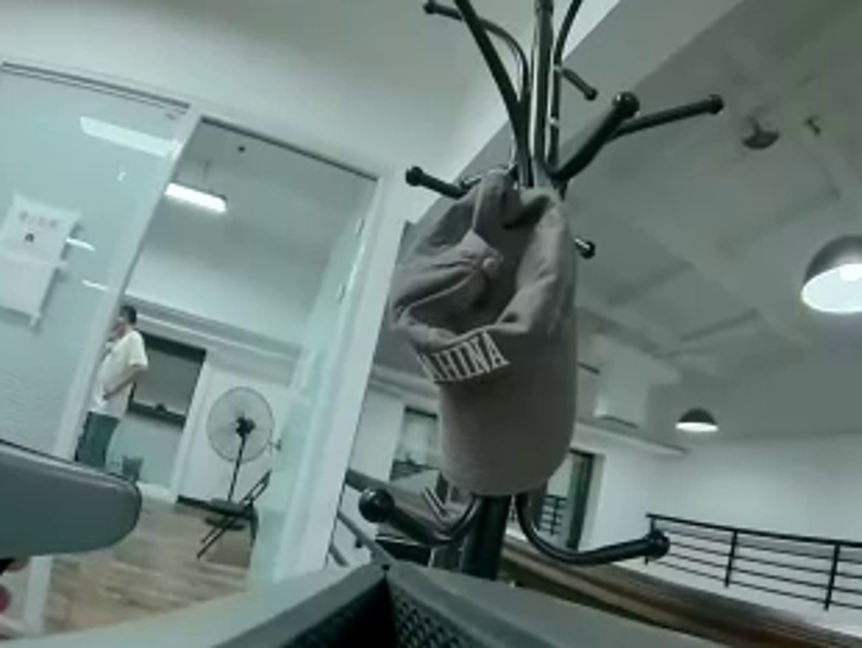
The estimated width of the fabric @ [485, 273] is 12 centimeters.
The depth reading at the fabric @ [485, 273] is 30 centimeters.
